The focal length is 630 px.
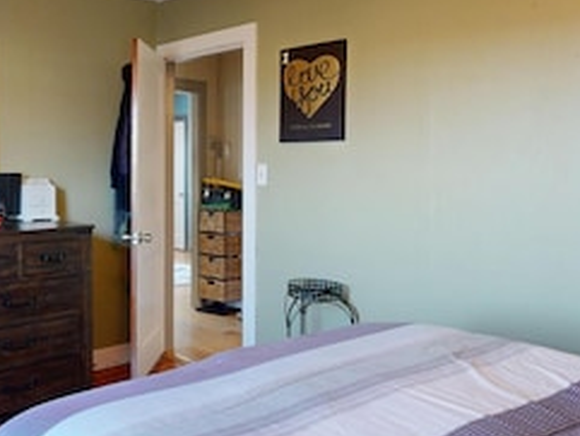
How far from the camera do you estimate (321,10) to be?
3.32 meters

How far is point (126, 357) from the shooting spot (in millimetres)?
3977

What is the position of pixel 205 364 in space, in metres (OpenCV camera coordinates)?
(-0.22, 0.37, 1.64)

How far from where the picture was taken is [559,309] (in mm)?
2801

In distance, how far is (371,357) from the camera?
178 centimetres

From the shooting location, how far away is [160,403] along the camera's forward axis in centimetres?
132

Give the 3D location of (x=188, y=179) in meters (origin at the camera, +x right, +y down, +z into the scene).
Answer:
(-1.04, -0.39, 6.36)

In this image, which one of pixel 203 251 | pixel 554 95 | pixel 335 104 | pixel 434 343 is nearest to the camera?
pixel 434 343

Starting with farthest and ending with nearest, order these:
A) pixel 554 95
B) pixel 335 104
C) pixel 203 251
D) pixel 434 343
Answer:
1. pixel 203 251
2. pixel 335 104
3. pixel 554 95
4. pixel 434 343

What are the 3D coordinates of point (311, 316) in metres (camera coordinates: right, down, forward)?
(0.07, 0.50, 3.47)

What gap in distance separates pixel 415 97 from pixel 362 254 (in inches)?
30.7

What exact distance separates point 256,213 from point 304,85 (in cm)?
75

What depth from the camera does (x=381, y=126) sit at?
10.4 ft

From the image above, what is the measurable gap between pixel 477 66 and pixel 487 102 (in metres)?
0.16

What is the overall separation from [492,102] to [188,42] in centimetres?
182

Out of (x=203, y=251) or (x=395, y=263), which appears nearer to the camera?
(x=395, y=263)

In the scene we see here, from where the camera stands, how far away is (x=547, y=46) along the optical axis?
2749 millimetres

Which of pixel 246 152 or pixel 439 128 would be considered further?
pixel 246 152

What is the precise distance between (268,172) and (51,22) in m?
1.54

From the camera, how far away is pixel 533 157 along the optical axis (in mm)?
2817

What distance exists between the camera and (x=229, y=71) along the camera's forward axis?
20.0 feet

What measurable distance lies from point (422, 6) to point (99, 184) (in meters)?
2.06
